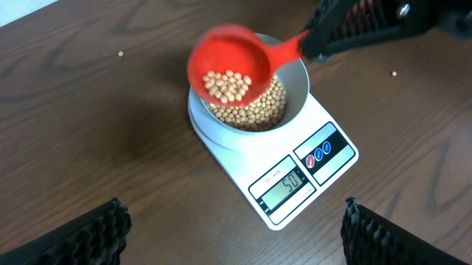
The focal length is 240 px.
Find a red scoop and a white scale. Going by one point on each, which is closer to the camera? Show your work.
Red scoop: at (230, 48), depth ≈ 17.7 cm
White scale: at (282, 163), depth ≈ 29.1 cm
Comparison: 17.7 < 29.1
Answer: red scoop
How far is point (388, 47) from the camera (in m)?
0.383
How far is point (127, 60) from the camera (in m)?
0.343
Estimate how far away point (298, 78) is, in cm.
27.1
